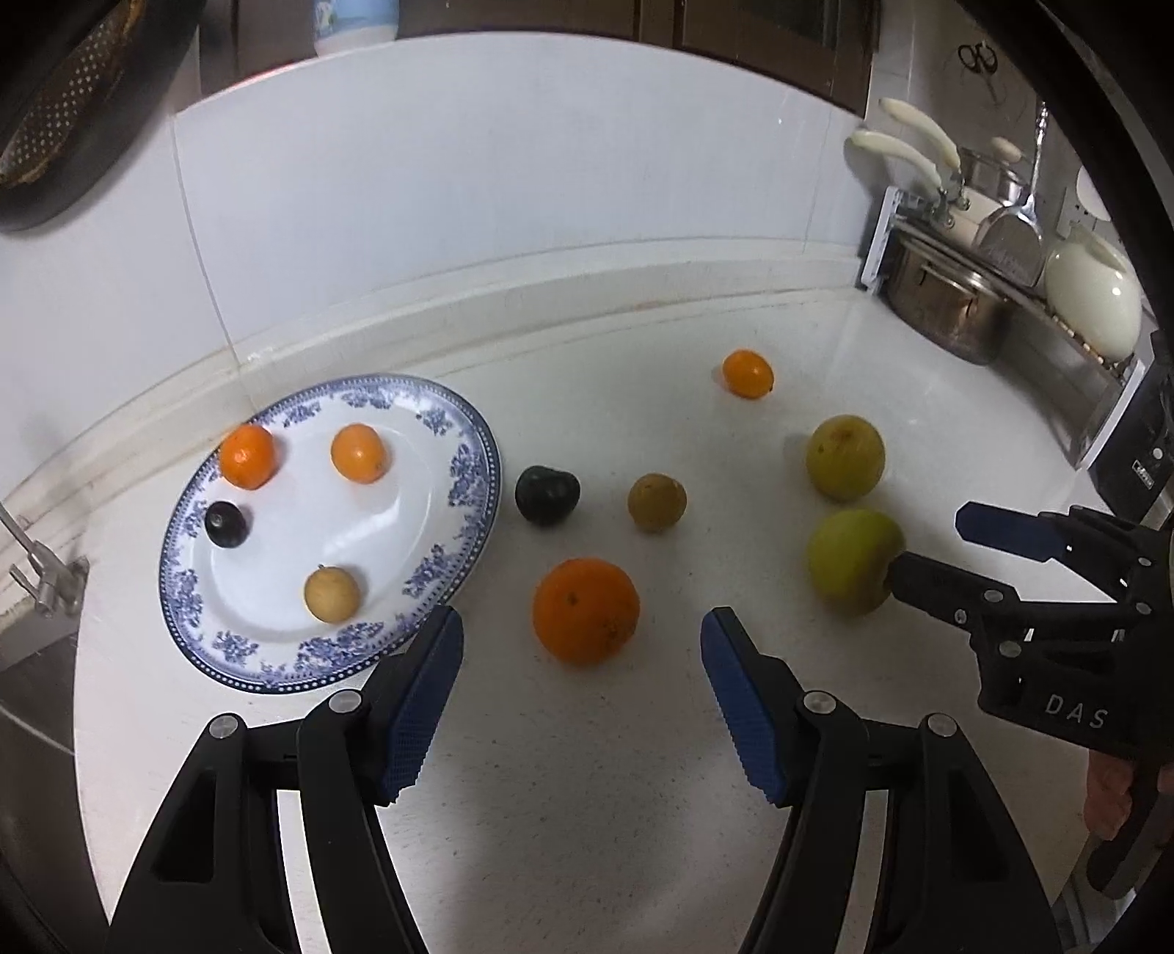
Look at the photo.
Between the big orange @ column 585, row 604 and the dark fruit @ column 544, row 494, which one is actually bigger? the big orange
in the picture, is the metal pot @ column 943, row 299 down or up relative to the big orange @ column 585, row 604? up
Is the metal pot @ column 943, row 299 positioned on the right or on the left of the dark fruit @ column 544, row 494, as seen in the image? right
In terms of the image's left and right, which way does the metal pot @ column 943, row 299 go to reach the big orange @ column 585, row 604? left
If the robot picked up the dark fruit @ column 544, row 494 and carried it to the metal pot @ column 943, row 299, would that object end up farther from the camera or closer to it than where it started? farther
in this photo, which way does the blue-patterned white plate @ column 409, row 534 have to slide to end up at the metal pot @ column 943, row 299: right or left? right
